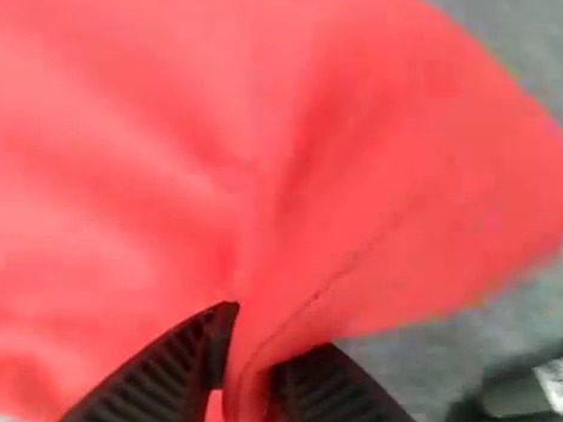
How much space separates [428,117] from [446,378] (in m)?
0.08

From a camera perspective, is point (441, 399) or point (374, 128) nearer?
point (374, 128)

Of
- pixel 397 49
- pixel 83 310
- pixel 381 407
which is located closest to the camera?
pixel 381 407

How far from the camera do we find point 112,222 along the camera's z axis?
14.0cm

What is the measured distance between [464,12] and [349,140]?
3.7 cm

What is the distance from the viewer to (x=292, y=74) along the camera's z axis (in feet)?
0.40

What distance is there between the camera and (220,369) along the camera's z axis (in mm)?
118

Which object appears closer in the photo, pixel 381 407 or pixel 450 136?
pixel 381 407

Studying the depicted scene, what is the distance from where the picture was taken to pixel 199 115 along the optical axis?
129 mm

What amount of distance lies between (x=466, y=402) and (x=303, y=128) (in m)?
0.10

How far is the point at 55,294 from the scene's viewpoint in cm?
14.9

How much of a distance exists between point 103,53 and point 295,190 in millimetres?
55

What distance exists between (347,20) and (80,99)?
0.214 feet

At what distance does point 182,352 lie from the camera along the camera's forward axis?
111 millimetres

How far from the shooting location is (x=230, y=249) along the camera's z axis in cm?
14.0

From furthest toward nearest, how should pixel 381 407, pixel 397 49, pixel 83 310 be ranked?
pixel 83 310 → pixel 397 49 → pixel 381 407

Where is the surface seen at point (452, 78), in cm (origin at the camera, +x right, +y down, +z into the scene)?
(3.8, -2.9, 12.1)

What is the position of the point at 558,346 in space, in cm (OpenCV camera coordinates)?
(8.1, 3.9, 15.6)

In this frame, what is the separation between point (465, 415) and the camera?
0.554ft

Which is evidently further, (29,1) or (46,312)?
(46,312)

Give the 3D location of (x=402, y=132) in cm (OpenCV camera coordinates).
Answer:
(2.8, -1.8, 12.6)

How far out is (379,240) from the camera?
0.442 ft

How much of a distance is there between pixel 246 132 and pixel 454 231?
0.06 m
